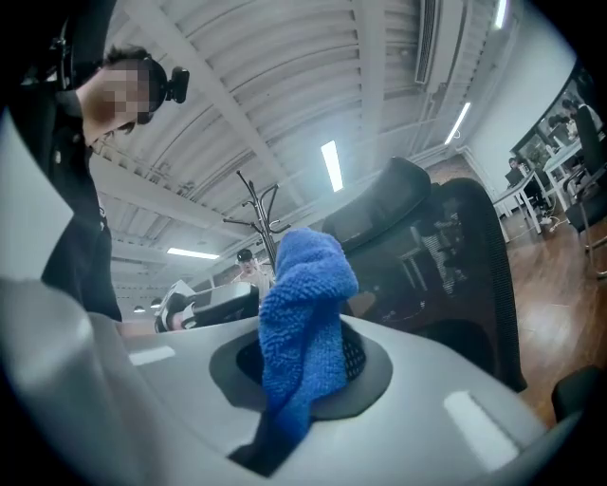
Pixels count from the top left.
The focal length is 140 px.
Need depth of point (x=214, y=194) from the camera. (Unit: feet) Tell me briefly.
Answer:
7.0 feet from the camera.
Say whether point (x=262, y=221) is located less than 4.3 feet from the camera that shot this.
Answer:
Yes.
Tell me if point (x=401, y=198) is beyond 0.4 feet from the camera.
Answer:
Yes.
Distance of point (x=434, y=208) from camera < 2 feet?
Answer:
Yes.
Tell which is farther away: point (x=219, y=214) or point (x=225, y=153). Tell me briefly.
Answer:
The more distant is point (x=219, y=214).
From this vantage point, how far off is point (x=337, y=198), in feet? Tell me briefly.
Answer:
That's 10.0 feet.
